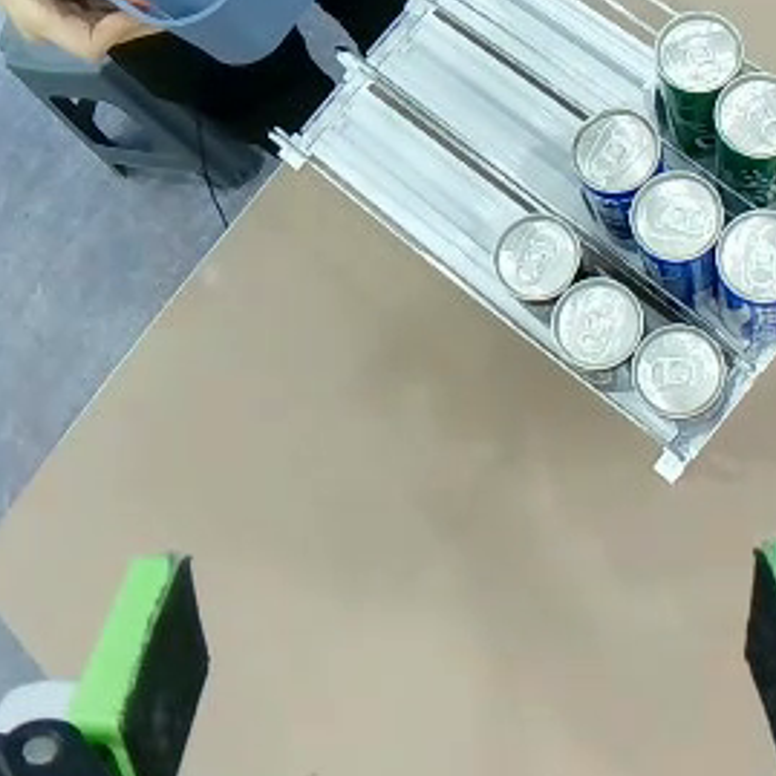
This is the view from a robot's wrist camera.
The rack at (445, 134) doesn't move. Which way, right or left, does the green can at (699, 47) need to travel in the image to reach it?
left
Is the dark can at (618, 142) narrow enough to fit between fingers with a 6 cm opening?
yes
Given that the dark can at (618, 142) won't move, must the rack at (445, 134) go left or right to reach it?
right
